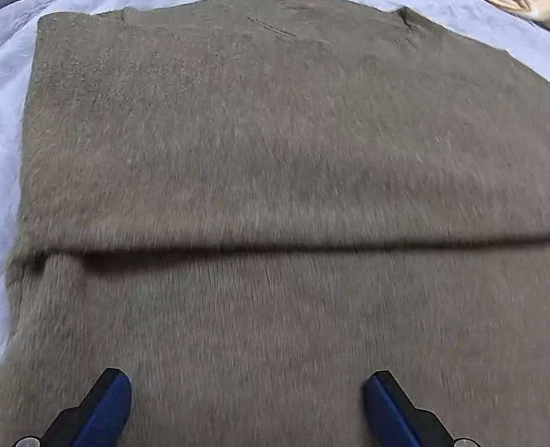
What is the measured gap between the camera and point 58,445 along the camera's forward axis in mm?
58

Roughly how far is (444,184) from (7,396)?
0.609 ft

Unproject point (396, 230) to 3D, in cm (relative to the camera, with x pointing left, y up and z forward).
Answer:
(-4.6, -0.1, 13.0)

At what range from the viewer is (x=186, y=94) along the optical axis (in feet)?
0.496

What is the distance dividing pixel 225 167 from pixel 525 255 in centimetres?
14.7

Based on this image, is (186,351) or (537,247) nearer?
(186,351)

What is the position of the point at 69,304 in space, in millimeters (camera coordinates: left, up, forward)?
(69, -25, 103)

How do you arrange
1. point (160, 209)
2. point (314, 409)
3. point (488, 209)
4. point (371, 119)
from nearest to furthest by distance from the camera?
point (314, 409) < point (160, 209) < point (488, 209) < point (371, 119)

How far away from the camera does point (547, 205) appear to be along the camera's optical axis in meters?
0.150

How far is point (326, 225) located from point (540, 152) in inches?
6.72

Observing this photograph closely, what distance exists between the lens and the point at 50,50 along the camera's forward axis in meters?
0.155

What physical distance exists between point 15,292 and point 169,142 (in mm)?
82

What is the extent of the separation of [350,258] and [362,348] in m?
0.033

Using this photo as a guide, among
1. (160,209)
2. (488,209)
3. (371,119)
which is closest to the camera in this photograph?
(160,209)

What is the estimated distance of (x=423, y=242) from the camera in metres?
0.133

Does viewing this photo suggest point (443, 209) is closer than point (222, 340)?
No

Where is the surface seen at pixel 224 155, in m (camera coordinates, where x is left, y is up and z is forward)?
(0.019, 0.026, 0.134)

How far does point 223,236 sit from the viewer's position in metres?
0.118

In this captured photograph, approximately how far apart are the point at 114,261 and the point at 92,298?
0.015 m

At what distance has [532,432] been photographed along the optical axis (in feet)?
0.316

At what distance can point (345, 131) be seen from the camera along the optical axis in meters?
0.151

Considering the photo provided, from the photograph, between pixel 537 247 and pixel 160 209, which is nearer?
pixel 160 209

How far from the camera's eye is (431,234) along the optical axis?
5.18 inches
